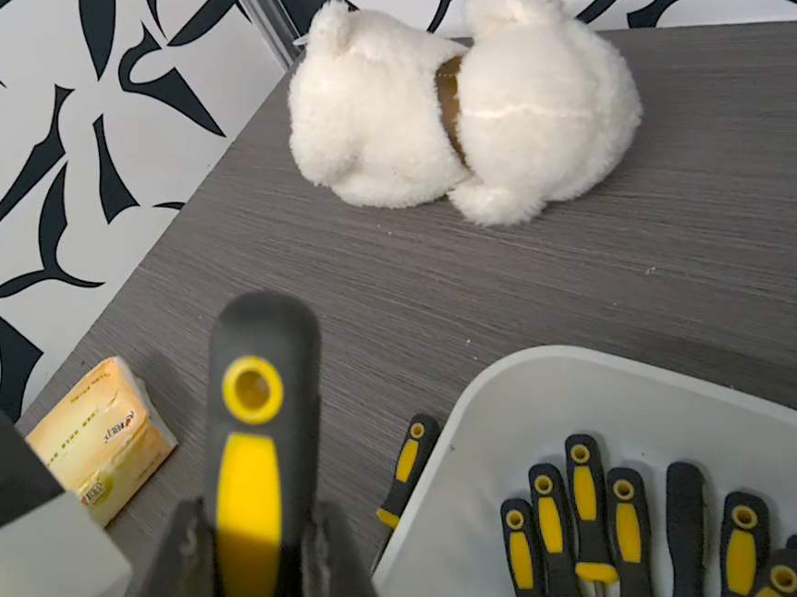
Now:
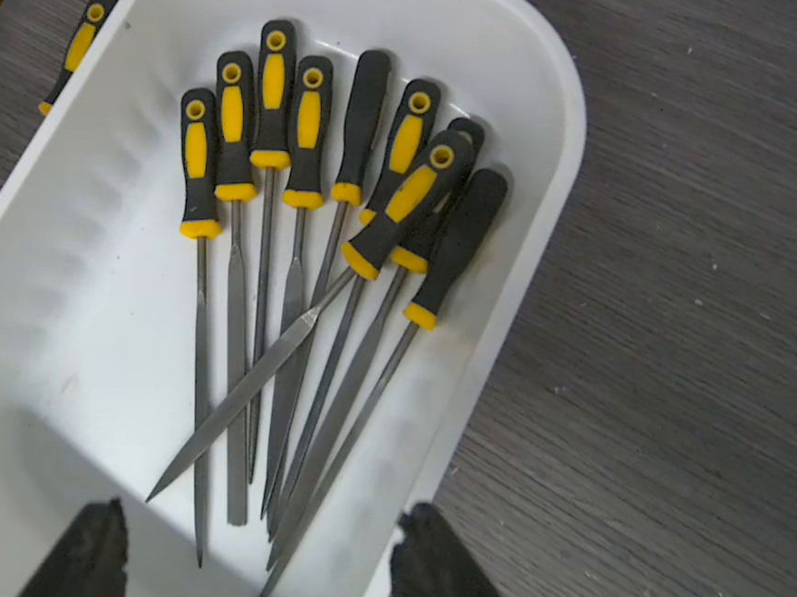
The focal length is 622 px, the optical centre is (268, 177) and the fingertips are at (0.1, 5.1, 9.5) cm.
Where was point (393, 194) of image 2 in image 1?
out of view
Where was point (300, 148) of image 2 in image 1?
[625, 562]
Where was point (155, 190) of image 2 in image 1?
[486, 596]
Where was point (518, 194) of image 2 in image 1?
out of view
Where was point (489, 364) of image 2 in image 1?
out of view
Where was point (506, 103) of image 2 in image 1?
out of view
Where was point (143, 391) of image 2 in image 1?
out of view
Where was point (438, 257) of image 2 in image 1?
out of view
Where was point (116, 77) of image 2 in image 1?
[446, 491]
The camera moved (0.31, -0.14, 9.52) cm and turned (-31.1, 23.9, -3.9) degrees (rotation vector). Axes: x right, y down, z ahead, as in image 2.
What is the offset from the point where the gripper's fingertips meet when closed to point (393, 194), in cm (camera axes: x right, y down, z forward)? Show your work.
In image 1: out of view, so can't triangulate
Depth ≈ 24.1 cm
Right of the camera = (x - centre x) · depth / focal length = (393 - 268) · 24.1 / 622 = 4.8 cm
Down from the camera = (y - centre y) · depth / focal length = (194 - 177) · 24.1 / 622 = 0.7 cm
From the fingertips = (right, down, depth) - fingertips = (4.8, 0.7, 24.1) - (0.1, 5.1, 9.5) = (4.7, -4.4, 14.6) cm
Between the fingers? no
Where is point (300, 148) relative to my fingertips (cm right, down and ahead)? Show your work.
In image 1: (625, 562)
Lens distortion: small, but non-square pixels can throw off triangulation
Depth ≈ 25.1 cm
Right of the camera = (x - centre x) · depth / focal length = (300 - 268) · 25.1 / 622 = 1.3 cm
Down from the camera = (y - centre y) · depth / focal length = (148 - 177) · 25.1 / 622 = -1.2 cm
From the fingertips = (right, down, depth) - fingertips = (1.3, -1.2, 25.1) - (0.1, 5.1, 9.5) = (1.2, -6.3, 15.6) cm
Between the fingers? no
